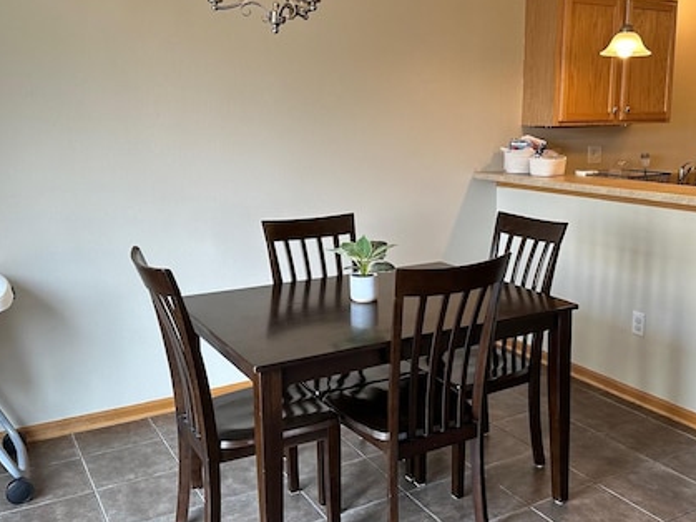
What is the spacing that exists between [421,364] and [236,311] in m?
0.87

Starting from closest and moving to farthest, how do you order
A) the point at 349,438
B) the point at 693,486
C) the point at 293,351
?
1. the point at 293,351
2. the point at 693,486
3. the point at 349,438

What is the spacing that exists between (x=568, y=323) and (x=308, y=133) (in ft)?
5.86

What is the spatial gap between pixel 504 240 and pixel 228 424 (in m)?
2.24

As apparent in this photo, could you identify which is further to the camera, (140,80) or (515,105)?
(515,105)

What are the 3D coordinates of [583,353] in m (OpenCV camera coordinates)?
(1.29, 0.51, 3.94)

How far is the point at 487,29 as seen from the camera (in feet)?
13.8

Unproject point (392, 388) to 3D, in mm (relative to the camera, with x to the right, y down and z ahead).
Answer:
(138, 384, 2228)

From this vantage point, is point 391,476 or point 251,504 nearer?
point 391,476

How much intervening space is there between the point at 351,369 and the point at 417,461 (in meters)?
0.84

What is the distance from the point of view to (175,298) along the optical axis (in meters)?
2.07

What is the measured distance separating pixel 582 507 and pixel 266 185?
2111mm

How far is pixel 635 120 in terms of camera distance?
453cm

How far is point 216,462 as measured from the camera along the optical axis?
2.27m

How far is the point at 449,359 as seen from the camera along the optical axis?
2272 millimetres

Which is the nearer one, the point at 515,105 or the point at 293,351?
the point at 293,351

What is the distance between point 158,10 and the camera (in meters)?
3.39

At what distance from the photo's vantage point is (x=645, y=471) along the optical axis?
2.93m

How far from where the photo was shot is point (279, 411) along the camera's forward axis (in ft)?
7.00

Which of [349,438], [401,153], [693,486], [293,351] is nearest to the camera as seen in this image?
[293,351]

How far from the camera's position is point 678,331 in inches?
133

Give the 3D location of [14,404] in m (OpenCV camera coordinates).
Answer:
(-1.47, 0.63, 3.43)

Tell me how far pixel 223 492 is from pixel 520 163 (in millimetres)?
2482
